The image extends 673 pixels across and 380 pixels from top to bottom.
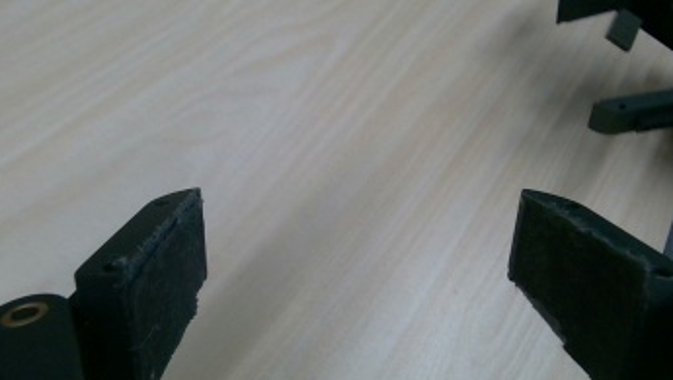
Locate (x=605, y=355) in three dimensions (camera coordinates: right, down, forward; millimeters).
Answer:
(44, 27, 71)

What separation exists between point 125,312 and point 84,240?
138mm

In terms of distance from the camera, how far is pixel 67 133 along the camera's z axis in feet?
0.639

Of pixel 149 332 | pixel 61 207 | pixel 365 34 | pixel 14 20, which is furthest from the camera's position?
pixel 365 34

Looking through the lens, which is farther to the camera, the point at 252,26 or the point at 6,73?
the point at 252,26

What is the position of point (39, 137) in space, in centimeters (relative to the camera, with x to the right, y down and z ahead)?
(-13.8, -2.4, 19.1)

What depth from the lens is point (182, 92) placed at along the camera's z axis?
220 mm

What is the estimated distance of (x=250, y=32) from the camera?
24.9 cm

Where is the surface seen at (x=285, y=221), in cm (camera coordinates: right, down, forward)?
(-2.5, 1.5, 20.5)

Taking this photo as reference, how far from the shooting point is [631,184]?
27.5 centimetres

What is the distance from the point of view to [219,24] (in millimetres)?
245

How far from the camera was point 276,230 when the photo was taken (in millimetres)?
201

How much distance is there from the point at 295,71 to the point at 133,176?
0.107m

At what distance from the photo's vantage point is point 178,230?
7.9 centimetres

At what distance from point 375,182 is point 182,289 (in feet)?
0.513

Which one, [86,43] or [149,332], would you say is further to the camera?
[86,43]

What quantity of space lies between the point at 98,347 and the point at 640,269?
84 millimetres

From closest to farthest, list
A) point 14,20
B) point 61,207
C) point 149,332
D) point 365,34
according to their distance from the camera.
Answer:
1. point 149,332
2. point 61,207
3. point 14,20
4. point 365,34

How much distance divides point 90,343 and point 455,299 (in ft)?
0.585

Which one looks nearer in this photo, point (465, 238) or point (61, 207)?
point (61, 207)

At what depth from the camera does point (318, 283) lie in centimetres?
19.6

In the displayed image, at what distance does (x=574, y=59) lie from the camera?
0.313 m

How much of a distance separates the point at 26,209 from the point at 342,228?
0.141 meters
